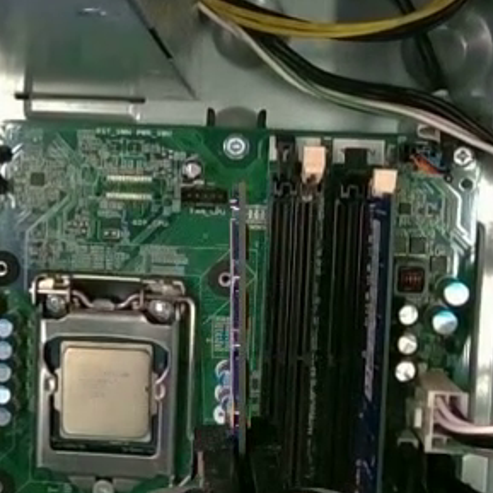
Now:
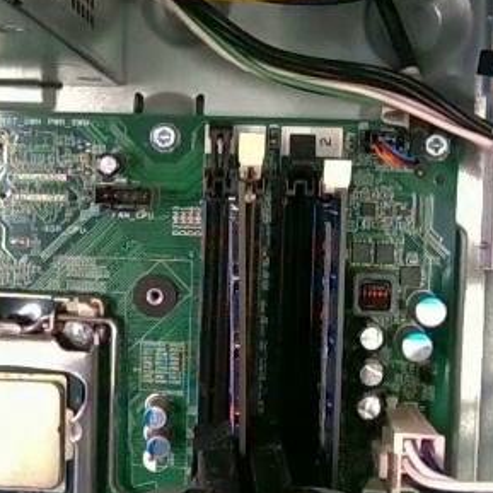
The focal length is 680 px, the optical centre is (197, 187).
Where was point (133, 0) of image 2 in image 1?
[206, 28]
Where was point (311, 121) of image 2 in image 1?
[358, 135]
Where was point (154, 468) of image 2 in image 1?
[223, 422]
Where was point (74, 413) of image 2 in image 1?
[158, 376]
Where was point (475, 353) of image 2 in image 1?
[489, 328]
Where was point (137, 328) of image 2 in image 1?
[210, 306]
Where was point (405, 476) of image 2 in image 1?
[436, 425]
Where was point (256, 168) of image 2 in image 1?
[317, 174]
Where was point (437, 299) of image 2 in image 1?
[461, 283]
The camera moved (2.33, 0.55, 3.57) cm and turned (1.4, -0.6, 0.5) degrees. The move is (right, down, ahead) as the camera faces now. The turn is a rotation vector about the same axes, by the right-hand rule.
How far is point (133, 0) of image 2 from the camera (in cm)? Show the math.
Same point in image 1: (206, 28)
Lens distortion: small
Without the rotation = (206, 28) rotated by (-1.4, 0.6, -0.5) degrees = (212, 45)
Parallax in x = 212 - 133 = 79 px
Pixels from centre = 212 - 197 = 15 px
Depth = (focal length × move right - pixels from centre × move ahead) / parallax = (680 × 2.33 - 15 × 3.57) / 79 = (1584.4 - 53.55) / 79 = 1530.85 / 79 = 19.4 cm
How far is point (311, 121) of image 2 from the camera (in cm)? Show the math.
Same point in image 1: (358, 135)
Lens distortion: small
Without the rotation = (358, 135) rotated by (-1.4, 0.6, -0.5) degrees = (365, 150)
Parallax in x = 365 - 311 = 54 px
Pixels from centre = 365 - 197 = 168 px
Depth = (focal length × move right - pixels from centre × move ahead) / parallax = (680 × 2.33 - 168 × 3.57) / 54 = (1584.4 - 599.76) / 54 = 984.64 / 54 = 18.2 cm
